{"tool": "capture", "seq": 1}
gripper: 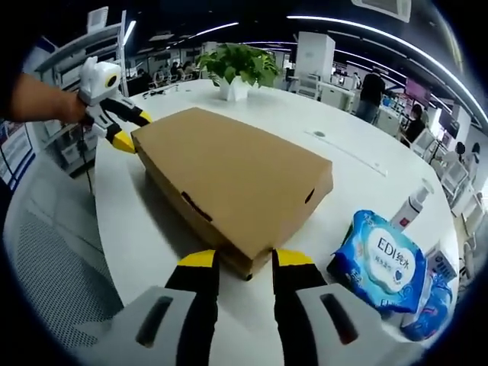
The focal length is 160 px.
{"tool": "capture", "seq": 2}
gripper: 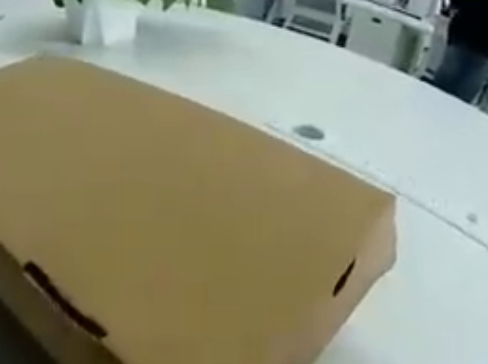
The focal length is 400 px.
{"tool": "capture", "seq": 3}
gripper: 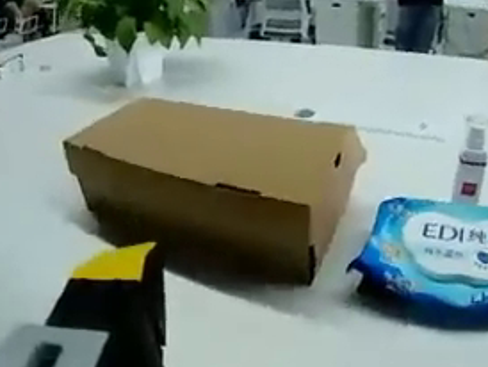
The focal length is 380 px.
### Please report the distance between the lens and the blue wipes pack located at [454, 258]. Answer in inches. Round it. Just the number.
11

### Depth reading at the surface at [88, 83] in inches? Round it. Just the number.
37

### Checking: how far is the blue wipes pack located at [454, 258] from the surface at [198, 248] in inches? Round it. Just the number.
9

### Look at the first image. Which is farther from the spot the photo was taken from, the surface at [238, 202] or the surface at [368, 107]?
surface at [368, 107]

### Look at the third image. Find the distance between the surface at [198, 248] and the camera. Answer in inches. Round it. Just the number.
15

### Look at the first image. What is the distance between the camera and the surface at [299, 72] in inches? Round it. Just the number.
164

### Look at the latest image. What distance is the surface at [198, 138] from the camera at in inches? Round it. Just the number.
15

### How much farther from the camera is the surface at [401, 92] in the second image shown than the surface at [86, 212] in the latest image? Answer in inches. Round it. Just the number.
12

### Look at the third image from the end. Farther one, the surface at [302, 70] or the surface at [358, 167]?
surface at [302, 70]

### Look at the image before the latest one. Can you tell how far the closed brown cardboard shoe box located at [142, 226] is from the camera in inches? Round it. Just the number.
6

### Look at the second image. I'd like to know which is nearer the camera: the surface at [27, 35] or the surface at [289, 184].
surface at [289, 184]

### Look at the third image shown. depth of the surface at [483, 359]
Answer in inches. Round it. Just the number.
9

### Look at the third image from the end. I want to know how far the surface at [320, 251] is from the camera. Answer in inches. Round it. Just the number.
7

